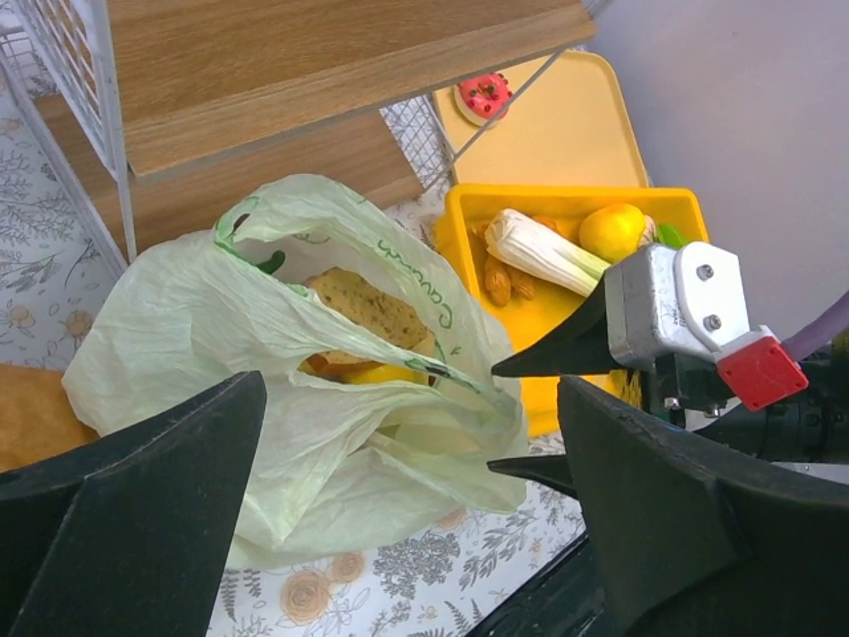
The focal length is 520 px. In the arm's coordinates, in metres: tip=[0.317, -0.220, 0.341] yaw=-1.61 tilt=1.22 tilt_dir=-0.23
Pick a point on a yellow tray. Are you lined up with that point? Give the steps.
Yellow tray: at (472, 205)
Spot straight below the gripper: (271, 436)
Gap right in the image ~ 0.195 m
Gap up in the image ~ 0.241 m
Image right, in the arm's axes = (cos(yaw), sin(yaw)) = (cos(-1.61), sin(-1.61)) = (-0.039, -0.999)
Image up, in the arm's axes = (-sin(yaw), cos(yaw)) = (0.999, -0.039)
Move = gap right * image right + gap up * image up = 0.195 * (-0.039, -0.999) + 0.241 * (0.999, -0.039) = (0.233, -0.204) m
Target = tip + move = (0.317, -0.220) + (0.233, -0.204) = (0.550, -0.424) m
Distance to move = sqrt(0.233**2 + (-0.204)**2) = 0.310 m
Lined up (within 0.02 m)? 0.310 >= 0.02, so no
